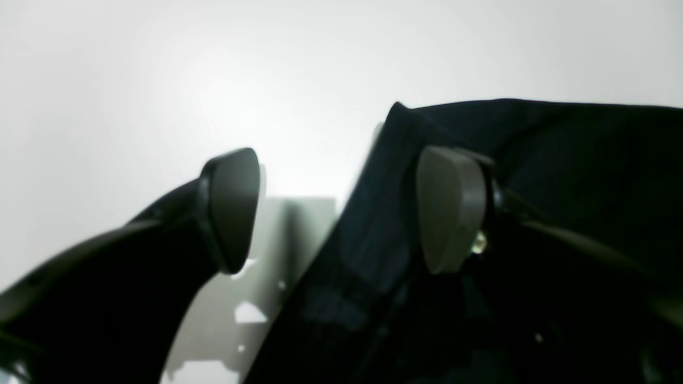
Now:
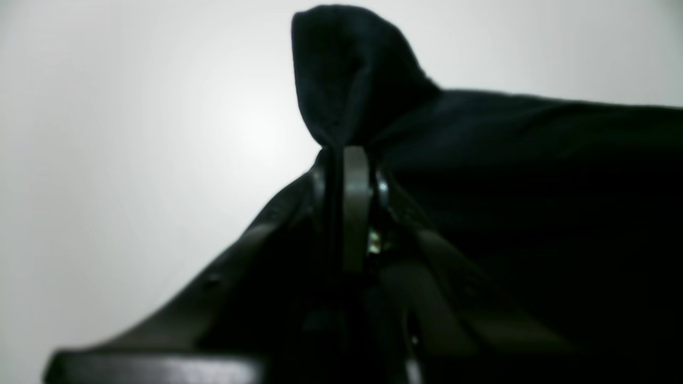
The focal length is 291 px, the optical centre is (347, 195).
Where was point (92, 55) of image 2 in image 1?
out of view
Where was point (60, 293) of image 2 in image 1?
out of view
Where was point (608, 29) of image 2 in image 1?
out of view
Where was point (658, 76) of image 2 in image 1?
out of view
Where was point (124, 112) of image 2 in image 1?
out of view
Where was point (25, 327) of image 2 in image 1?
out of view
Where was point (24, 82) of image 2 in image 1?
out of view
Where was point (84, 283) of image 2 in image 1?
out of view
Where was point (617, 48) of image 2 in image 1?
out of view
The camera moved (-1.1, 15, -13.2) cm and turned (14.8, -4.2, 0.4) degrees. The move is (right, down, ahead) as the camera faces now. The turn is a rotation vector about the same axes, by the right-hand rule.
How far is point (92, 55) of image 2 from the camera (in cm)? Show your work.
In image 1: out of view, so can't triangulate
Depth ≈ 27.2 cm
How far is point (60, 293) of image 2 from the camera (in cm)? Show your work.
In image 1: out of view, so can't triangulate
Depth ≈ 19.0 cm
